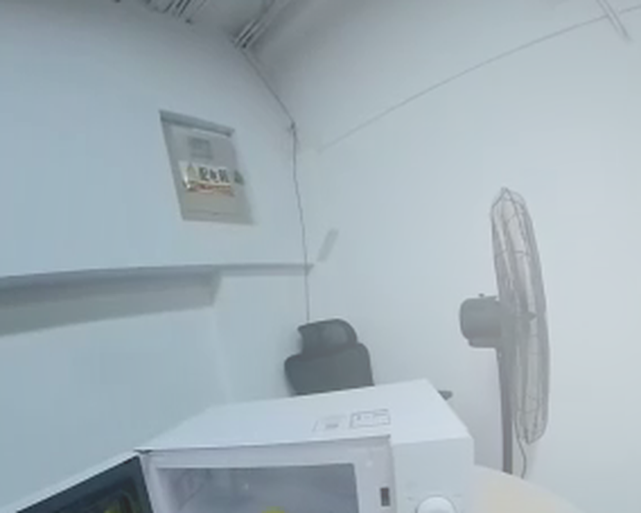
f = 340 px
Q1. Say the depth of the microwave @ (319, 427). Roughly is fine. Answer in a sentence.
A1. Its depth is about 0.4 m.

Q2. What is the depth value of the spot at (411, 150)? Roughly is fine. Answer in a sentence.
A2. It's 1.8 m away.

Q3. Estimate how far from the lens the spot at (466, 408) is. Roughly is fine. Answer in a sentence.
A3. It's 1.6 m away.

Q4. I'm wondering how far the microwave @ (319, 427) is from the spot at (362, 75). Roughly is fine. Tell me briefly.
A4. Estimated: 2.0 m.

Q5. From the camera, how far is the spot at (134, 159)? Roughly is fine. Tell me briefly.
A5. About 1.3 m.

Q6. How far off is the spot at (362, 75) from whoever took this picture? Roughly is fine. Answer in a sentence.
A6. It's roughly 2.0 m from the lens.

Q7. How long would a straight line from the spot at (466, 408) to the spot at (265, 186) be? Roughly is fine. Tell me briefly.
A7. ~1.5 m

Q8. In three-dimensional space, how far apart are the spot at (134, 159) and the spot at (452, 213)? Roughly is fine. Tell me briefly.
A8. Roughly 1.4 m.

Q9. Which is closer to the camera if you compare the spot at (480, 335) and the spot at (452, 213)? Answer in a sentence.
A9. The spot at (480, 335) is in front.

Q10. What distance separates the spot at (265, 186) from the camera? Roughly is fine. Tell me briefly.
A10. Roughly 1.9 m.

